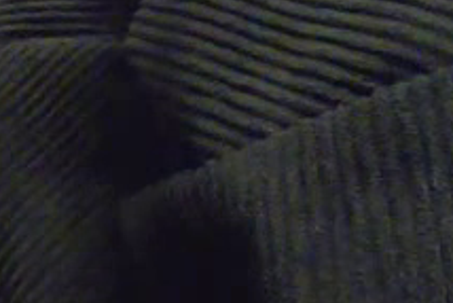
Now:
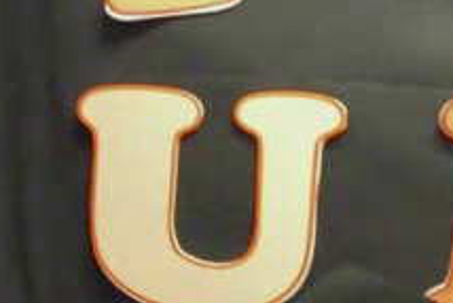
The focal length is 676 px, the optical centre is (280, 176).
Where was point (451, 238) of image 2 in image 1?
hidden
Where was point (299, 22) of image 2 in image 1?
out of view
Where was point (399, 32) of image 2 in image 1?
out of view
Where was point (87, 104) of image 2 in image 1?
out of view
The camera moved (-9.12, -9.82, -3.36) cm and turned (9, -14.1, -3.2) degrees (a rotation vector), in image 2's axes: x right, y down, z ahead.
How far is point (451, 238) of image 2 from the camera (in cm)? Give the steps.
Same point in image 1: hidden, so can't triangulate
Estimated depth ≈ 87.6 cm
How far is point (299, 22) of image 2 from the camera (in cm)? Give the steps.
Same point in image 1: out of view, so can't triangulate
Estimated depth ≈ 91.2 cm
